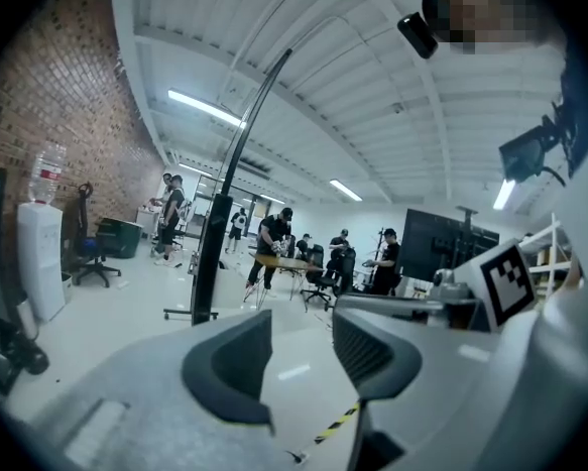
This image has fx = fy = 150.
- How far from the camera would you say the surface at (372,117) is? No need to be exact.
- The surface at (372,117) sits about 136 centimeters away.
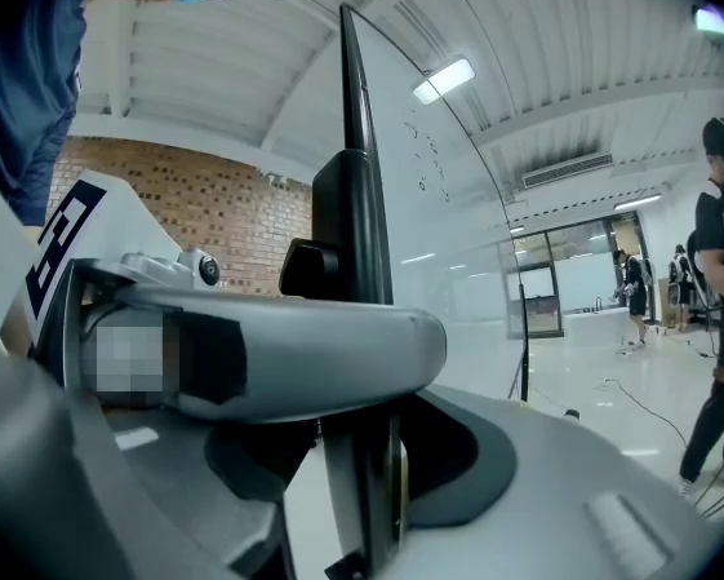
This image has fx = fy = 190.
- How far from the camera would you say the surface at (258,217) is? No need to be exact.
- The surface at (258,217) sits about 129 centimeters away.
